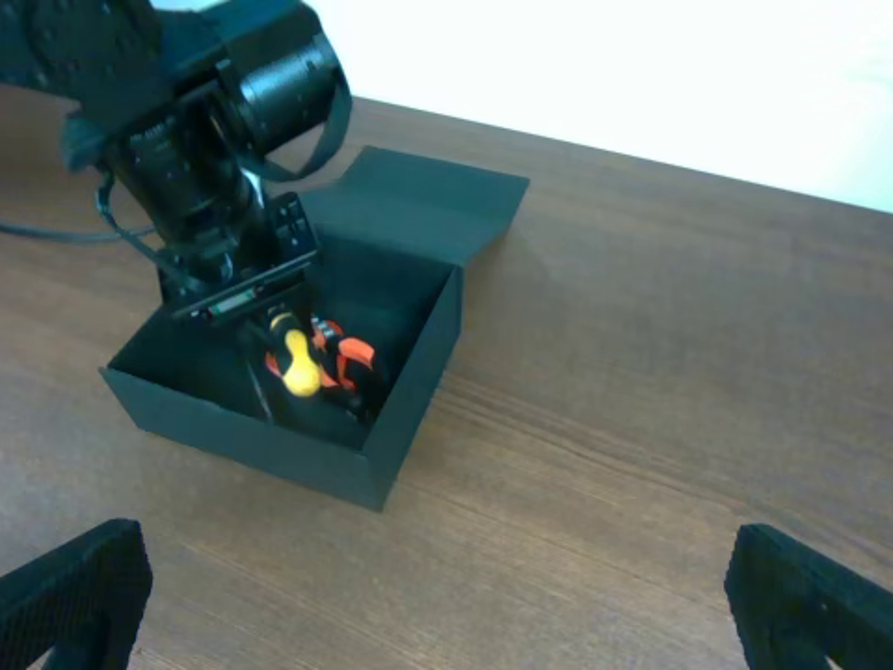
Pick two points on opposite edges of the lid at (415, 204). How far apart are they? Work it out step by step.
True size ≈ 20.3 cm
Edges: (330, 186), (507, 224)
Size in pixels = √((507 − 330)² + (224 − 186)²) = 181 px
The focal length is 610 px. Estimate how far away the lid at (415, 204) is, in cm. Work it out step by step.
Depth = focal length × true size ÷ size in pixels = 610 × 20.3 ÷ 181 = 68.4 cm
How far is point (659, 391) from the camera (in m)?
0.493
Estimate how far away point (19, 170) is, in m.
0.701
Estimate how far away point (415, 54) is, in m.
0.736
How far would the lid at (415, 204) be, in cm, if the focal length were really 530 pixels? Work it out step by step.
Depth = focal length × true size ÷ size in pixels = 530 × 20.3 ÷ 181 = 59.4 cm
